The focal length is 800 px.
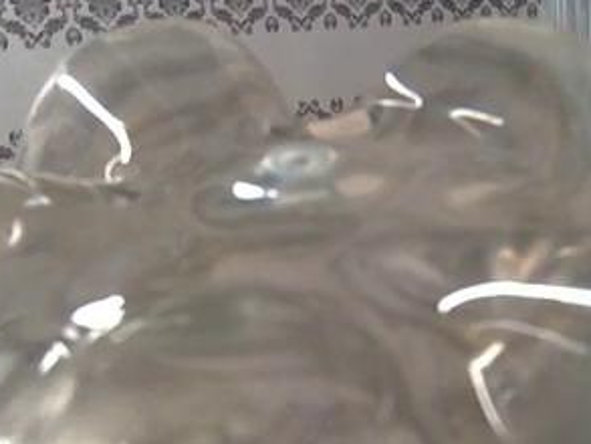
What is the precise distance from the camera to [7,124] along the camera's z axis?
2.263ft

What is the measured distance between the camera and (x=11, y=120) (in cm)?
69.1

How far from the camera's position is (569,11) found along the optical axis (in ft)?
2.826

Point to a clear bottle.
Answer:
[295,404]

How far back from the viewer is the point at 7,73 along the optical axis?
0.686 meters

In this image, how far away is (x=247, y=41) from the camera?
0.759 metres
